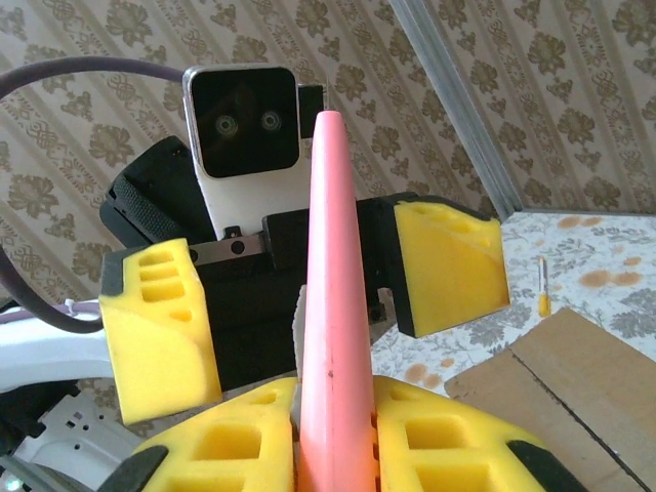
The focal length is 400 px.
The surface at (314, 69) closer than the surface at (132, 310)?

no

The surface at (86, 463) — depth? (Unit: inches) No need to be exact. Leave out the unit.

15

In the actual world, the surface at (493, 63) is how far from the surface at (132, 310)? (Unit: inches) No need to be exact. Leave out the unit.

32

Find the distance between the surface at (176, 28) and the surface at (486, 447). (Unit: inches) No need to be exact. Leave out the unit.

30

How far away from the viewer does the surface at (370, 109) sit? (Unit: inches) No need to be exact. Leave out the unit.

32

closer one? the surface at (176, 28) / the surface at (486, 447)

surface at (486, 447)

